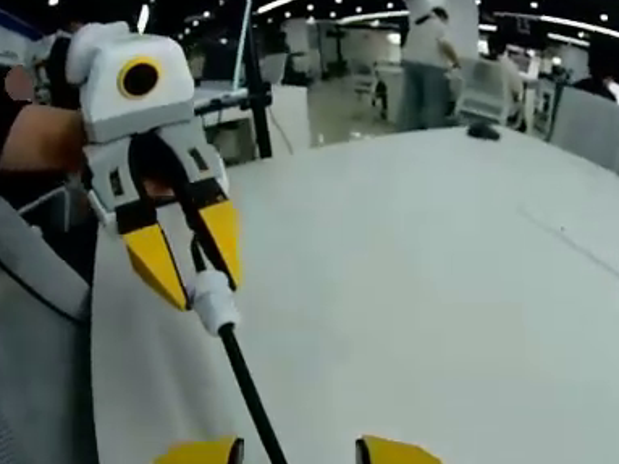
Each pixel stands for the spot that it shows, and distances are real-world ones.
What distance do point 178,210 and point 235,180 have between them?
11.9 cm

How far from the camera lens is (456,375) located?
0.730 feet

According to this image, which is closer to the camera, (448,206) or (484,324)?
(484,324)

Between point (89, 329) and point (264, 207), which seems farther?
point (264, 207)

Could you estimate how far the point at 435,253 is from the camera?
1.176ft

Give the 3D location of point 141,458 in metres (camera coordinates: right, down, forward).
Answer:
(-0.109, 0.146, 0.168)

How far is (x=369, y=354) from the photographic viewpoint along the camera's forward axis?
246 mm

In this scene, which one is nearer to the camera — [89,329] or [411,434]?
[411,434]

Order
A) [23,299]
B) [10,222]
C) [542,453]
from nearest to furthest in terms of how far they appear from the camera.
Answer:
[542,453], [23,299], [10,222]

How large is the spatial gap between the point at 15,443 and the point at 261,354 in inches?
8.02

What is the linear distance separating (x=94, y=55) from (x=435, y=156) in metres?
0.612

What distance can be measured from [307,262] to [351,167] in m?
0.281

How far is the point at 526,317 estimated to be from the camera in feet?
0.874

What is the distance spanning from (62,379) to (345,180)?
460mm

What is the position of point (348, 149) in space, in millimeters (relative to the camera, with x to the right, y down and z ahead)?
(78, -165, 668)

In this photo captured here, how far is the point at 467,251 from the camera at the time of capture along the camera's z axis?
36.0cm

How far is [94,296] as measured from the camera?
31.1 centimetres

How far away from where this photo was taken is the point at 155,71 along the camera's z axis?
17.8cm

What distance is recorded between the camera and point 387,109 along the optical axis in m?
3.480

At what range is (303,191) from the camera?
49.9 centimetres

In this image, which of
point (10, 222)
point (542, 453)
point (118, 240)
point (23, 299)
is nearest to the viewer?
point (542, 453)

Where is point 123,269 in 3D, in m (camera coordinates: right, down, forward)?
(-0.214, 0.039, 0.351)

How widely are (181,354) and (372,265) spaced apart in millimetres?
201
